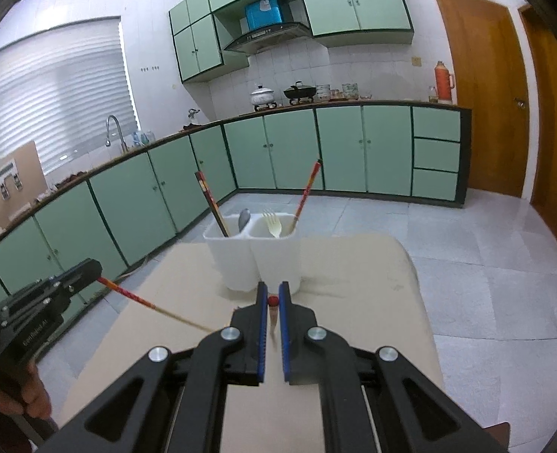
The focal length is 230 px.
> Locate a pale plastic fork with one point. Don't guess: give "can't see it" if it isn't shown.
x=273, y=224
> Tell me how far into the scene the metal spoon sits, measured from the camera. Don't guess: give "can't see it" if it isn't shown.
39.9cm
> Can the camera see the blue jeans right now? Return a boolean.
false
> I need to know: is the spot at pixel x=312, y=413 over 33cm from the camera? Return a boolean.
false
